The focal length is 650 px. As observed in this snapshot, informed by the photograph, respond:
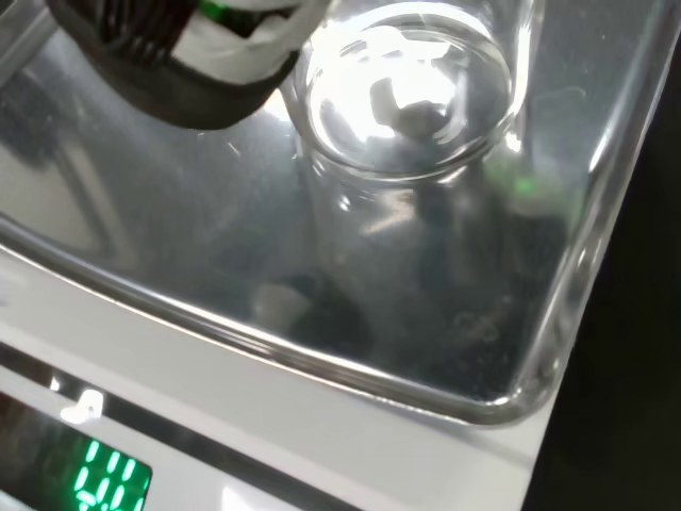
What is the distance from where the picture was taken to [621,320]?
0.29 meters

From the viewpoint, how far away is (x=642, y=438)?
270mm

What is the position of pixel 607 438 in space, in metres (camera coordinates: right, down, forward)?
(0.110, 0.076, 0.273)

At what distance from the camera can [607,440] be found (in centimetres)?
27.3

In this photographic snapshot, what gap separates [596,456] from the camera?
27.1 centimetres

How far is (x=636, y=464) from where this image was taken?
0.27 m

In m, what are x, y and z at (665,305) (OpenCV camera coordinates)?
(0.142, 0.021, 0.289)

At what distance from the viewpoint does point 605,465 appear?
0.880 feet

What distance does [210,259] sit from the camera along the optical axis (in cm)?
32.7

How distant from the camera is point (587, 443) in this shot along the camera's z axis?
0.896 feet

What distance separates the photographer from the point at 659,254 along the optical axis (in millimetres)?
298

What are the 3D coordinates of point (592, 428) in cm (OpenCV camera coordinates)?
(10.4, 7.2, 27.6)
